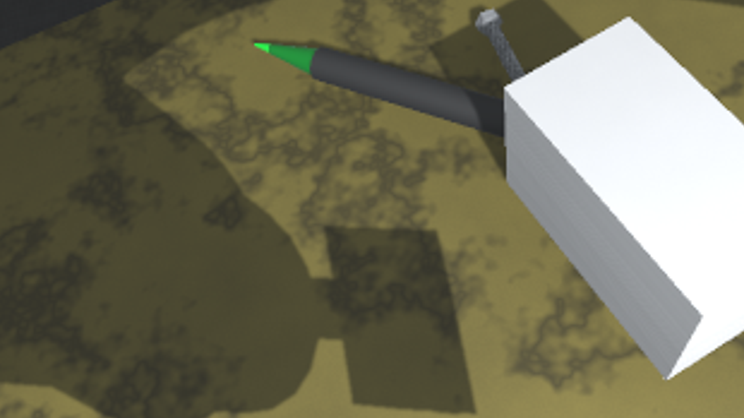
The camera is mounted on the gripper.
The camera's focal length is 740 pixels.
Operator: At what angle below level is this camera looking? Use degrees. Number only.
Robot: 57
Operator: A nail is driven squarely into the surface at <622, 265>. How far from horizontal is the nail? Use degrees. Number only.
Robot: 0
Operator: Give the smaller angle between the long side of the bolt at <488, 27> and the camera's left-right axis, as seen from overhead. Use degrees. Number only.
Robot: 73
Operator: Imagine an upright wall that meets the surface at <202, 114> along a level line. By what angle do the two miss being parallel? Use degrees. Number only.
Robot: 90
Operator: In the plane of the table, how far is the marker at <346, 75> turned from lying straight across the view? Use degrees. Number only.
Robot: 27
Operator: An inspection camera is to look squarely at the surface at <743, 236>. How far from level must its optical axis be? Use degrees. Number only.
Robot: 90
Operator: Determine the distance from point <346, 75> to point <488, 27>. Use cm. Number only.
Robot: 6
